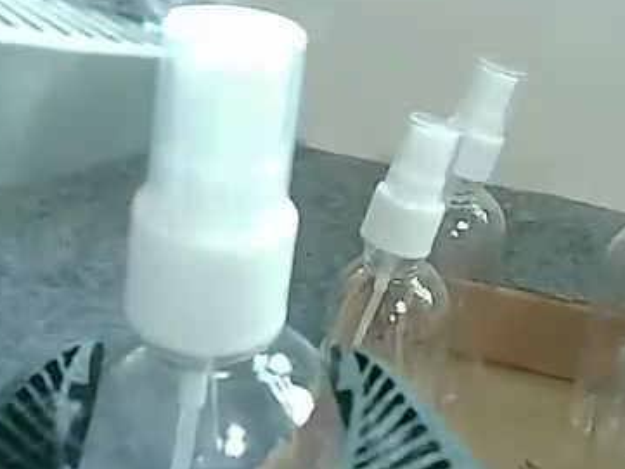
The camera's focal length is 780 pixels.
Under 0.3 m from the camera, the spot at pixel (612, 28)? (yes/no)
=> No
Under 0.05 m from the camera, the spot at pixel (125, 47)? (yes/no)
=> No
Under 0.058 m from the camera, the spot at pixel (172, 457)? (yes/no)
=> No
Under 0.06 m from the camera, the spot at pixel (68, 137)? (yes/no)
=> No
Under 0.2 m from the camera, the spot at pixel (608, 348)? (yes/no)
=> No
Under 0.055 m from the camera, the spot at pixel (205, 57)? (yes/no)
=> No
